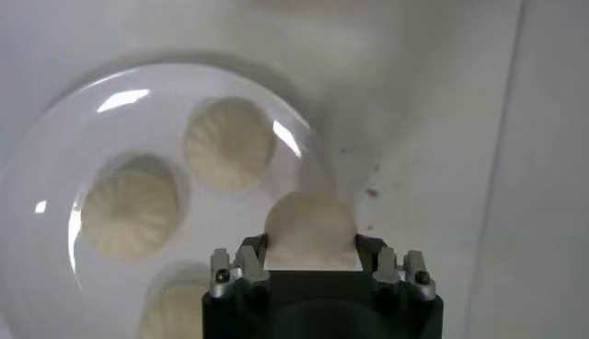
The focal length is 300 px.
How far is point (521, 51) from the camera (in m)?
0.390
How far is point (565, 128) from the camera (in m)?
0.408
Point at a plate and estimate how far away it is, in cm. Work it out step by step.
Pixel: (75, 292)
Edges: (60, 100), (197, 275)
Apparent size = √((197 - 60)² + (275 - 100)²) = 222 px
Physical size ≈ 22.3 cm
Distance from the camera = focal length × physical size / apparent size = 300 × 22.3 / 222 = 30.1 cm
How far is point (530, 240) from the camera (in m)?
0.403
